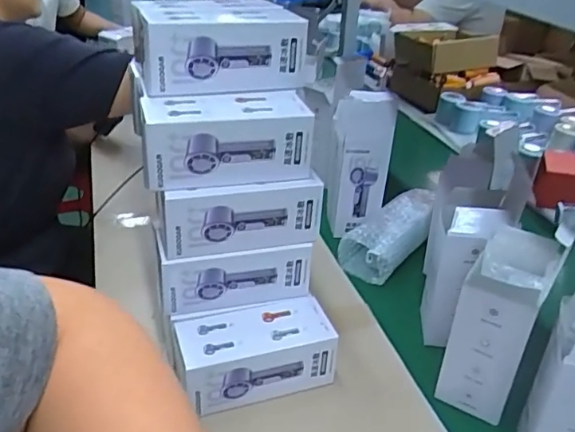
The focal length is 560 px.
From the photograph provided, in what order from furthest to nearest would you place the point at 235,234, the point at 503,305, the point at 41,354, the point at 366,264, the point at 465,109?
the point at 465,109, the point at 366,264, the point at 235,234, the point at 503,305, the point at 41,354

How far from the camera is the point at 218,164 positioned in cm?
54.9

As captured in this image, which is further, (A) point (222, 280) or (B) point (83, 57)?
(B) point (83, 57)

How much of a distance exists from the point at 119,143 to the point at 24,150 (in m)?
0.228

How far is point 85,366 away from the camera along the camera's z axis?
0.251 metres

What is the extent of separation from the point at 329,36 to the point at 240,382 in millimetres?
1545

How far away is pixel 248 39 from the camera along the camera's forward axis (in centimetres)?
56.7

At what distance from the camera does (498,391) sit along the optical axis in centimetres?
58.5

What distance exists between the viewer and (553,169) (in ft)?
3.221

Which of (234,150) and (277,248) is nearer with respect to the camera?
(234,150)

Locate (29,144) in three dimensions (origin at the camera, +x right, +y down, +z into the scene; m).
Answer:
(-0.450, -0.123, 0.975)

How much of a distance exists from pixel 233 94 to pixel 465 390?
402 mm

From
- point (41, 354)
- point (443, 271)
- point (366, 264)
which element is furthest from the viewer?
point (366, 264)

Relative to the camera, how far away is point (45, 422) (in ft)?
0.777

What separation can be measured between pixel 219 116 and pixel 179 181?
0.075 meters

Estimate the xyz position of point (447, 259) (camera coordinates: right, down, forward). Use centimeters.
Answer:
(18.2, 4.9, 63.9)

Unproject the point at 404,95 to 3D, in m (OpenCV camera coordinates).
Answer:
(0.309, -0.317, 1.473)

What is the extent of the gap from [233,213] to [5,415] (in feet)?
1.175

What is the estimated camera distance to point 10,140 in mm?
992

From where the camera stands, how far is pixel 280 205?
57.6 centimetres

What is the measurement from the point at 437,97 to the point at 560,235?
98.9 centimetres

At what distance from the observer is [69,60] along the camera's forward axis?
0.829m

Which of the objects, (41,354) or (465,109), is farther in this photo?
(465,109)
